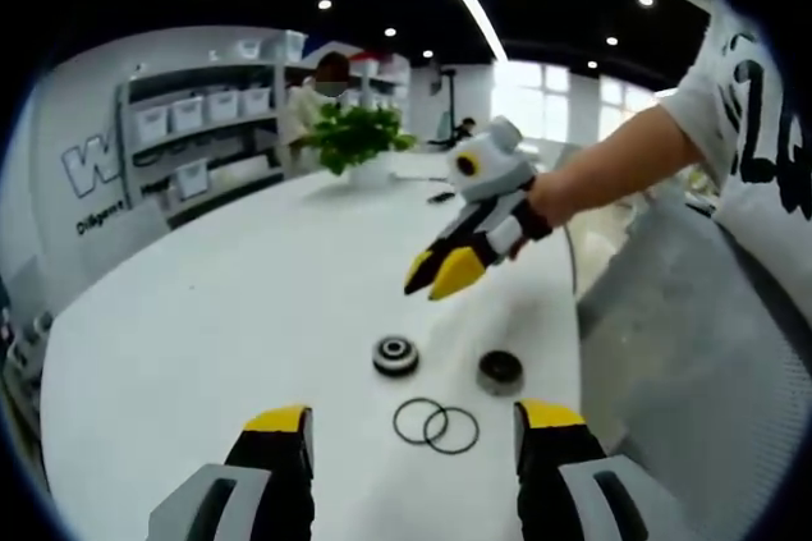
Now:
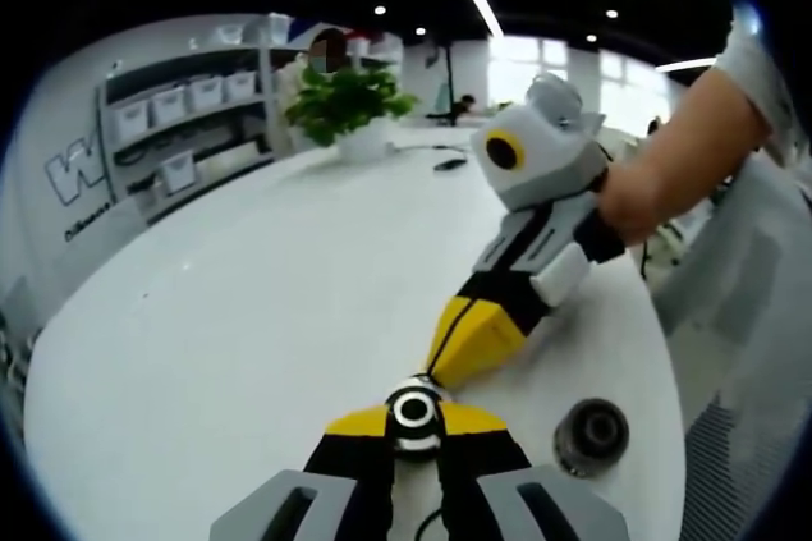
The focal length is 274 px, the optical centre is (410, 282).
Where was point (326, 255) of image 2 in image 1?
[343, 265]
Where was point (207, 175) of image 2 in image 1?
[219, 184]
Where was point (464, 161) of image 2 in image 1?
[453, 194]
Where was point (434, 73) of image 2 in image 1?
[437, 100]
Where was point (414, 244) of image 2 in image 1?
[405, 261]
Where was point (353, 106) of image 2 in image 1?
[363, 141]
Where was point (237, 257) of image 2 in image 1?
[272, 263]
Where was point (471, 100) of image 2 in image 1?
[472, 123]
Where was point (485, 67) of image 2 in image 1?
[488, 91]
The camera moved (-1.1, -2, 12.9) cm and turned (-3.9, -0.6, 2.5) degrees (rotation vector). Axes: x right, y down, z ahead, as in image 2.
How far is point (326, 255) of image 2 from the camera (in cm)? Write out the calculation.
In image 1: (343, 265)
Lens distortion: small
Without the rotation = (343, 265) rotated by (3.9, 0.6, -2.5) degrees = (345, 249)
Shift in x = 345 - 326 = 19 px
Pixels from centre = 345 - 410 = -65 px
Depth = (focal length * move right - pixels from centre * move ahead) / shift = (274 * (-1.1) - (-65) * 12.9) / 19 = (-301.4 - (-838.5)) / 19 = 537.1 / 19 = 28.3 cm
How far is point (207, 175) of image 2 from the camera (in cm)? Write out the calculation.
In image 1: (219, 184)
Lens distortion: too large to triangulate
Depth ~ 166.6 cm
